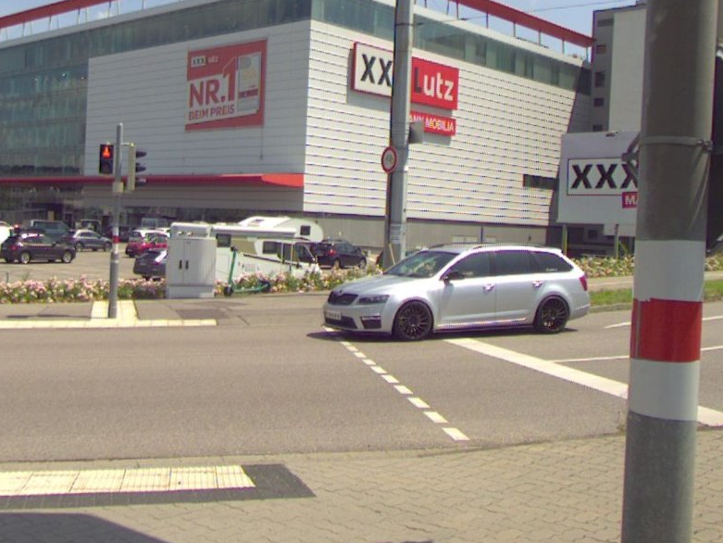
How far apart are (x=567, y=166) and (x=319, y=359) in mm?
37443

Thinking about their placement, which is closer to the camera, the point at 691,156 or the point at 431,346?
the point at 431,346

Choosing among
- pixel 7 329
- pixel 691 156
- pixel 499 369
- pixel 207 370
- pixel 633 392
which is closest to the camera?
pixel 633 392

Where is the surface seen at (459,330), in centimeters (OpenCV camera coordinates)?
(152, 92, 1548)

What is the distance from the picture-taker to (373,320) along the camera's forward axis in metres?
14.2

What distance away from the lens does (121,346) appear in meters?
12.6

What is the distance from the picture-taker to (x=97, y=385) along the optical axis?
9.12 metres

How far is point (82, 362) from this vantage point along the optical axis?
10750 millimetres

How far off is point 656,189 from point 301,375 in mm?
37194

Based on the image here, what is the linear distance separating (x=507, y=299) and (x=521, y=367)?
157 inches

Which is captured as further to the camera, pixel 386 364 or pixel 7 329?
pixel 7 329

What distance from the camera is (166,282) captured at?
71.2ft

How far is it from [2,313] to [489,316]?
875 centimetres

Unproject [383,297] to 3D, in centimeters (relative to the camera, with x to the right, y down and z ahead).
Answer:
(30, 38, 1434)

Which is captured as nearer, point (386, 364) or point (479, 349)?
point (386, 364)

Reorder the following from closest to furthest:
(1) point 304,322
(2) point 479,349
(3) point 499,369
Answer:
1. (3) point 499,369
2. (2) point 479,349
3. (1) point 304,322

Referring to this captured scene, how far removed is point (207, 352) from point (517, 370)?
12.8 feet

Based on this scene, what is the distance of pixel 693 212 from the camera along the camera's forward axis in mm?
43422

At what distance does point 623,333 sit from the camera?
611 inches

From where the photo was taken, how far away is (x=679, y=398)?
9376 mm

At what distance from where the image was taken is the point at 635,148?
44.9m

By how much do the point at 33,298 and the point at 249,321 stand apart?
254 inches

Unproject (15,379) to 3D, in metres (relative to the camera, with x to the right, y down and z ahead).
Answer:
(-3.63, 1.11, 9.26)
